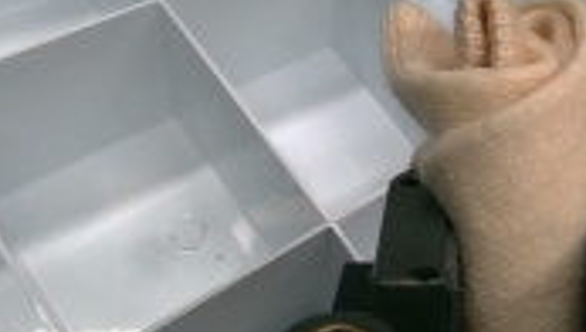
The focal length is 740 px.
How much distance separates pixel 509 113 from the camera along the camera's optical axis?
8.0 centimetres

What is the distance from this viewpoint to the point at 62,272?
224 mm

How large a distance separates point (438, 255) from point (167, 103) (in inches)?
6.87

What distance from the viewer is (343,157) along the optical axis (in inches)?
9.78

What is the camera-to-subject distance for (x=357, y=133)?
0.253 meters

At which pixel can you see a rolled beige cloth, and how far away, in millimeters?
[519, 164], 80 millimeters

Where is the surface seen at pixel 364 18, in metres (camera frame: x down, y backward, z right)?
(-0.048, -0.240, 0.024)

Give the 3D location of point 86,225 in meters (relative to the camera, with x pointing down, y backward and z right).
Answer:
(0.018, -0.232, -0.059)

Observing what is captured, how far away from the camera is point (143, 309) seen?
8.63 inches

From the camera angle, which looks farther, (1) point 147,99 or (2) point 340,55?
(2) point 340,55

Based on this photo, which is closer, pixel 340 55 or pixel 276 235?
pixel 276 235

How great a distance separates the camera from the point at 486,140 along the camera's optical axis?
0.081m

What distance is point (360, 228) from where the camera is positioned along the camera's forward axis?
0.610 ft

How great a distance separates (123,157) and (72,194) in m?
0.019

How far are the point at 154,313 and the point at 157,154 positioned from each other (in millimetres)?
53

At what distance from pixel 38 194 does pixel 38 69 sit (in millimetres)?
48

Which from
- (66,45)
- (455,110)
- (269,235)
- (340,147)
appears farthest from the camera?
(340,147)

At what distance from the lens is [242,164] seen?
8.42 inches
